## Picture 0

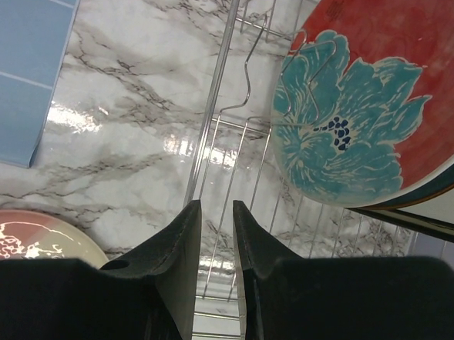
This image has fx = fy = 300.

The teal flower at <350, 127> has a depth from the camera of 260 mm.
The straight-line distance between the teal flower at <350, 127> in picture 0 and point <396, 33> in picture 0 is 81 mm.
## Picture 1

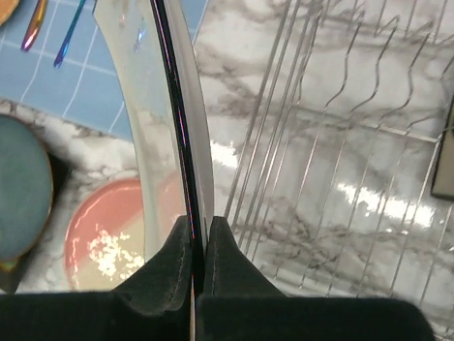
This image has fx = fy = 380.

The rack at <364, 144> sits 437 mm from the camera.
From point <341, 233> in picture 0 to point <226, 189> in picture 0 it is 172 mm.
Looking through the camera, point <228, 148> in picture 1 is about 481 mm away.
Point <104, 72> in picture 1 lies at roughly 536 mm from the camera.
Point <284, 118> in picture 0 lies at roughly 327 mm from the camera.
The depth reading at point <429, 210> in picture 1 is 414 mm.
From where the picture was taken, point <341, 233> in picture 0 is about 401 mm away.
